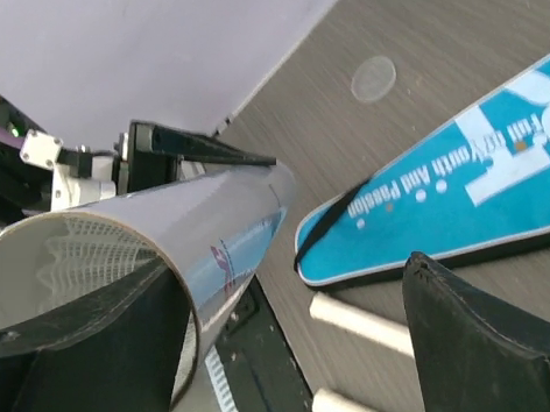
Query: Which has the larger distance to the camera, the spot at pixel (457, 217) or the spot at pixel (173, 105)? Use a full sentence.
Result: Of the spot at pixel (457, 217) and the spot at pixel (173, 105), the camera is farther from the spot at pixel (173, 105).
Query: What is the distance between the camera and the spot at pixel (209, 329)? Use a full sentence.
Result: Measured from the camera, the spot at pixel (209, 329) is 0.141 m away.
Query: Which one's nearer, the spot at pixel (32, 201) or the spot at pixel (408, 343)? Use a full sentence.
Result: Looking at the spot at pixel (32, 201) and the spot at pixel (408, 343), what sits nearer the lens is the spot at pixel (32, 201).
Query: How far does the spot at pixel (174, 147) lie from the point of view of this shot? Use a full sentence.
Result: The depth at the spot at pixel (174, 147) is 0.352 m.
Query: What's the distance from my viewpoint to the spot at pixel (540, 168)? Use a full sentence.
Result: The spot at pixel (540, 168) is at a depth of 0.416 m.
